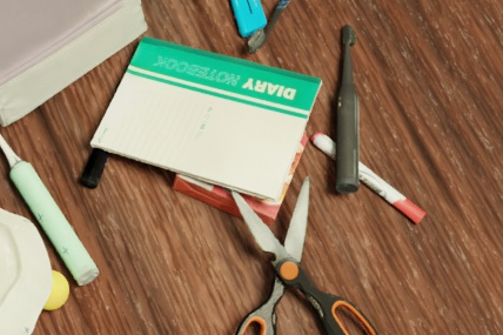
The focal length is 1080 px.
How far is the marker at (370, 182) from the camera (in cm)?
117.1
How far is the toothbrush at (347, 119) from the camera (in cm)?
118.8
